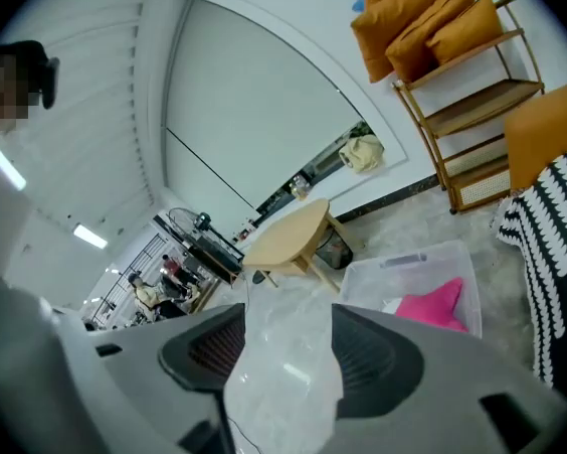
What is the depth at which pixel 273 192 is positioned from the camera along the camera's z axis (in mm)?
1756

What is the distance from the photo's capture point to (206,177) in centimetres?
205.9

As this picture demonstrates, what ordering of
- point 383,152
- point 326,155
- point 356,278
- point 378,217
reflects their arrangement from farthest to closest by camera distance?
point 326,155 → point 378,217 → point 383,152 → point 356,278

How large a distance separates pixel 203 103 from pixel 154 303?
2.180 m

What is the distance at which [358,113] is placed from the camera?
86.4cm

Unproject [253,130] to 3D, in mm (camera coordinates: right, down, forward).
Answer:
(-285, -929, 1304)

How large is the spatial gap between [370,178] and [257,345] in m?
1.532

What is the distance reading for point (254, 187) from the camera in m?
1.822

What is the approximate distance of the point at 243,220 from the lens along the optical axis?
237.0 cm

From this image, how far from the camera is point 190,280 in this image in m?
2.727

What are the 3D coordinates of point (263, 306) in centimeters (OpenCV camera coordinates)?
(-19.0, 76.5, 134.6)

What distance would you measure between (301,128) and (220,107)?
2.860ft

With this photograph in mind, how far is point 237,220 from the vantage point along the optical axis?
2.439m

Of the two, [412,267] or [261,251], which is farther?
[261,251]

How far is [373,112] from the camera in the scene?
27.40 inches

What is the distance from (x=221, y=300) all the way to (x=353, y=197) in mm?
2266

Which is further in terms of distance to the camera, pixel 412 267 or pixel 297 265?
pixel 297 265

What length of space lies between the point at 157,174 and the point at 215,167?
1625 millimetres

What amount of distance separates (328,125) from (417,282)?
3.823ft

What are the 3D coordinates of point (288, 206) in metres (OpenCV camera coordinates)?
(0.053, -0.239, 1.778)

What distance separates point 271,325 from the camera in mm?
1072

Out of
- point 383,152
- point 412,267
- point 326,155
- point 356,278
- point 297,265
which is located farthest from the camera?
point 326,155

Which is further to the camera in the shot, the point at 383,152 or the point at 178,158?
the point at 178,158
